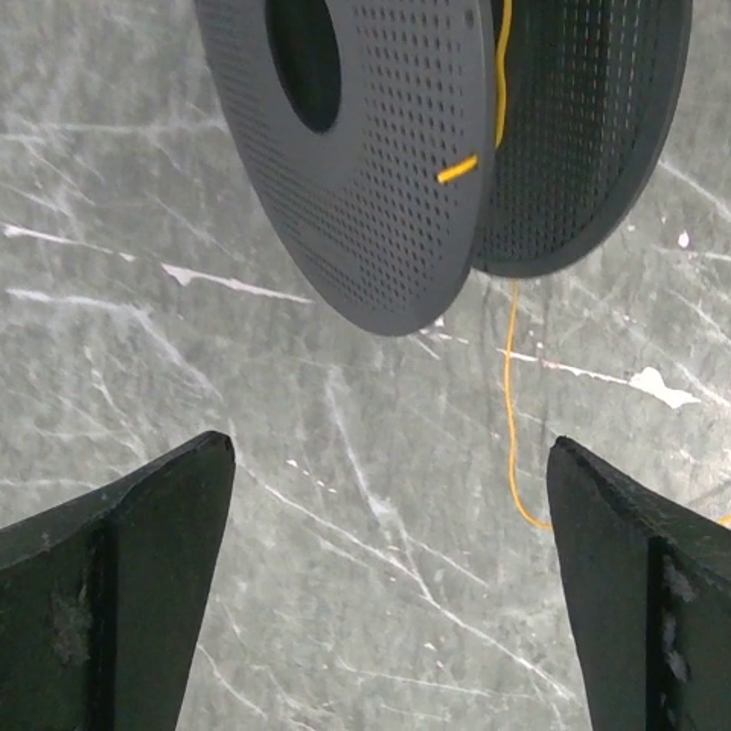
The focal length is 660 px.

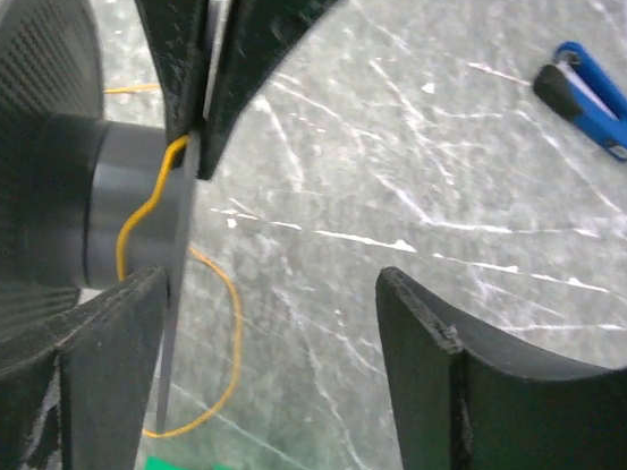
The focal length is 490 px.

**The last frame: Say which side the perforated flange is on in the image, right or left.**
Left.

